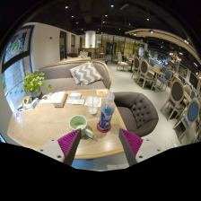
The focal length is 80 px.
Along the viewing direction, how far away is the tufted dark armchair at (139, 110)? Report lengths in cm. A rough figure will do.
about 84 centimeters

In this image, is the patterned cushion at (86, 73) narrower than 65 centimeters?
yes

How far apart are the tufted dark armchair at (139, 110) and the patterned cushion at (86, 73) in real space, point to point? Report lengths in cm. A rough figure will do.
about 104 centimeters

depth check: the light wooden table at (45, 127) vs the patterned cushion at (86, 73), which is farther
the patterned cushion

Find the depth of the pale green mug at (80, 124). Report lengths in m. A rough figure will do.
about 0.45 meters

